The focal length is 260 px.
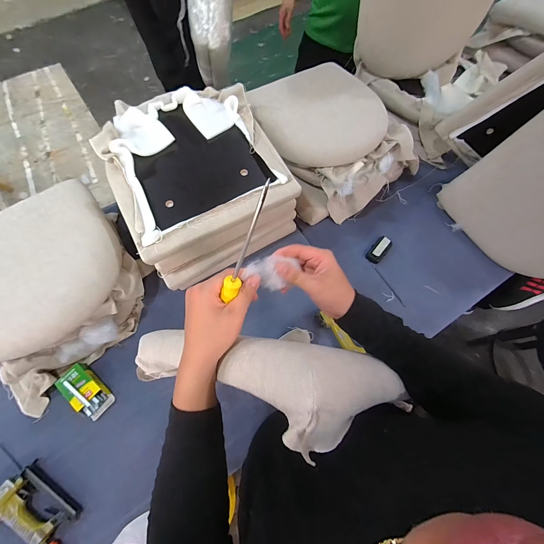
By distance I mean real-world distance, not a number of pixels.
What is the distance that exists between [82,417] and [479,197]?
60.27 inches

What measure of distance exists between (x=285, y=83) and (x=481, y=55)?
2.962ft

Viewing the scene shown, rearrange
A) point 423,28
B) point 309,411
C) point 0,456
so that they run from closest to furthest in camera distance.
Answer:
point 309,411 < point 0,456 < point 423,28

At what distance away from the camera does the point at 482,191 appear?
3.285ft

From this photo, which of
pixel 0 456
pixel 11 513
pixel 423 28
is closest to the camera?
pixel 11 513

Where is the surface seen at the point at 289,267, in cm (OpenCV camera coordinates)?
(2.6, -0.7, 38.1)

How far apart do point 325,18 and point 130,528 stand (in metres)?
1.767

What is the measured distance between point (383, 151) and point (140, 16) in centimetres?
123.5

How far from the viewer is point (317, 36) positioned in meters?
1.244

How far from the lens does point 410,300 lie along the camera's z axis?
0.850m

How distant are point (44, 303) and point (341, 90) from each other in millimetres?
1096

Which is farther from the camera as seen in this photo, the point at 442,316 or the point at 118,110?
the point at 442,316

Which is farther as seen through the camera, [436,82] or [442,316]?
[436,82]

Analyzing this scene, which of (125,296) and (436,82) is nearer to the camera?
(125,296)

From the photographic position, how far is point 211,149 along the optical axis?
0.757m

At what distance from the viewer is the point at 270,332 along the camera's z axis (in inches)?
33.07

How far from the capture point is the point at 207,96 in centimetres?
78.9

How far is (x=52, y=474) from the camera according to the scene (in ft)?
2.200

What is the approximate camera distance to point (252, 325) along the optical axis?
0.841 meters

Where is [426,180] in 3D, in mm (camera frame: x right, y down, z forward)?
(621, -367, 1054)

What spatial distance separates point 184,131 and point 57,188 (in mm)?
423

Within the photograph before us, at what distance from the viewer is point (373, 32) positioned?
1.055 meters

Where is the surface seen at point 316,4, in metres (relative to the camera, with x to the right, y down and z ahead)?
(0.202, -1.206, 1.183)
